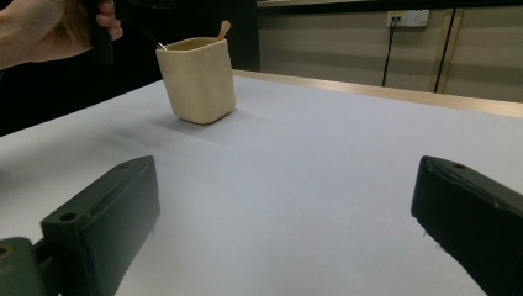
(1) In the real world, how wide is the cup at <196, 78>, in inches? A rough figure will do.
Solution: 4in
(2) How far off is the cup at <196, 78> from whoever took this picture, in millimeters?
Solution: 360mm
